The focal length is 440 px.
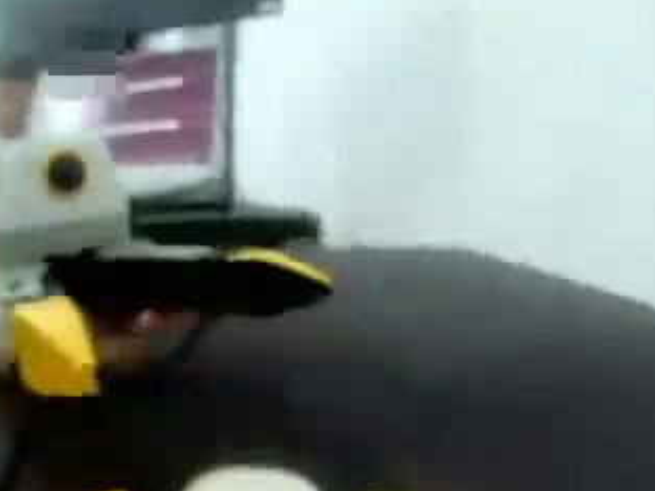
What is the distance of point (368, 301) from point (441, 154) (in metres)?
0.526

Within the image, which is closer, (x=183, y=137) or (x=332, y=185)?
(x=183, y=137)

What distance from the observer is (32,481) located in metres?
0.132

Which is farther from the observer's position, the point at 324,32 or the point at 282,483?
the point at 324,32

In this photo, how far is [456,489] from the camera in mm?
156

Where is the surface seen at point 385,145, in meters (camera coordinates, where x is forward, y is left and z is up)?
(1.033, -0.141, 0.237)

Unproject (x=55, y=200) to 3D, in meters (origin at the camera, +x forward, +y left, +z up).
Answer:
(0.193, 0.135, 0.026)

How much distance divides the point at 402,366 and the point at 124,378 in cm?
17.5

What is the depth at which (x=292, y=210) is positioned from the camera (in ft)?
4.702

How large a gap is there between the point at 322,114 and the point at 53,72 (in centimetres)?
77.2

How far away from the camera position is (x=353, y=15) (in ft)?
3.492

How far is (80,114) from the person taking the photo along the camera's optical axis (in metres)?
0.709

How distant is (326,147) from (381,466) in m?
1.173

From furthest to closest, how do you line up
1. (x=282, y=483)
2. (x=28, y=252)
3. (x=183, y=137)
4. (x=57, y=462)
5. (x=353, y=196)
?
(x=353, y=196) > (x=183, y=137) > (x=28, y=252) > (x=57, y=462) > (x=282, y=483)

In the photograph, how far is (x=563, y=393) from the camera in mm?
241

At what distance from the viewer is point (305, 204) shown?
1.448m

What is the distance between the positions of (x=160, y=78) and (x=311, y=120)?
70.8 centimetres

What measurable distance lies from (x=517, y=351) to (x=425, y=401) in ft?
0.392

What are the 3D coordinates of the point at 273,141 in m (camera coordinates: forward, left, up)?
(1.652, 0.194, 0.398)

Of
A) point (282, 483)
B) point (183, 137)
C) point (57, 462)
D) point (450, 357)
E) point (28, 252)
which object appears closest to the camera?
point (282, 483)

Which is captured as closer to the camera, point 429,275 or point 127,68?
point 429,275

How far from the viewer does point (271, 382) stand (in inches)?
9.76

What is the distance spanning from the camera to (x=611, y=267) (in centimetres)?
53.5
